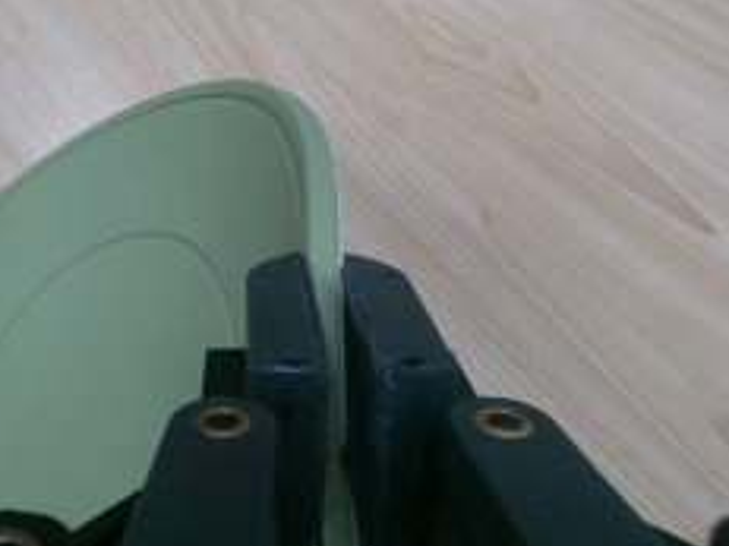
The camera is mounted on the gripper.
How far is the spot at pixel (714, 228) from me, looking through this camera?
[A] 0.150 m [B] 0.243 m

B

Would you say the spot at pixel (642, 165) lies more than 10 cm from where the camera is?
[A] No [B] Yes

B

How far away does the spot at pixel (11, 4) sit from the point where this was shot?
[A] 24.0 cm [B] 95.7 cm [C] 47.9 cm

A

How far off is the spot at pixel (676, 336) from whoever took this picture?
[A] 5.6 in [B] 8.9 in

B

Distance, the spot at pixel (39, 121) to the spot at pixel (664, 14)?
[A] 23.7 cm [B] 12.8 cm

A

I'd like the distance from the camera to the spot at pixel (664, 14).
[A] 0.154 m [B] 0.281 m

B

